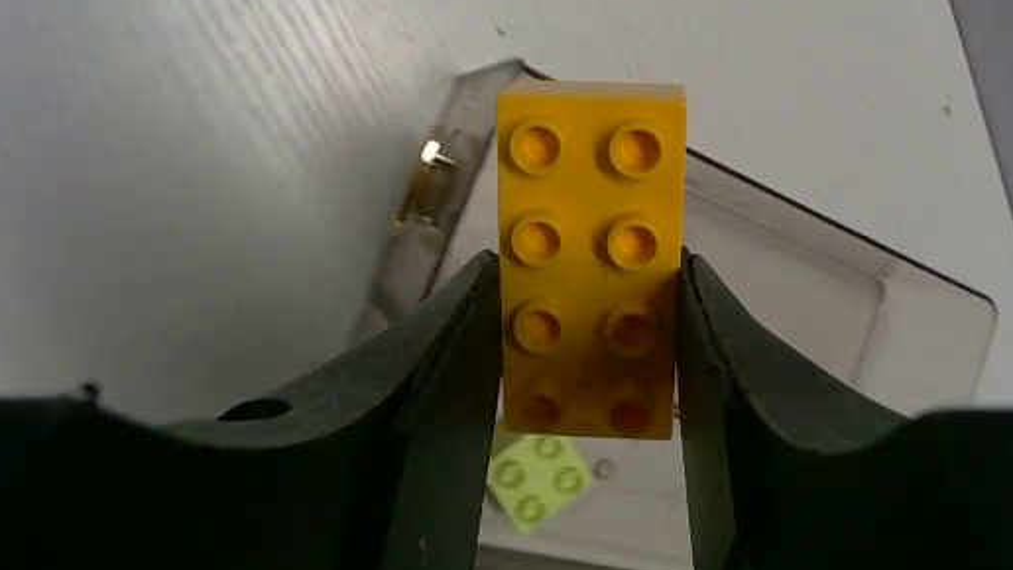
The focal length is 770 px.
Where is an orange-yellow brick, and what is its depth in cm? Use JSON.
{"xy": [591, 154], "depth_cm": 13.4}
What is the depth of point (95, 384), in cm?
22.3
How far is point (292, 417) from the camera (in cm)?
7.1
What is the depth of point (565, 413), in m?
0.142
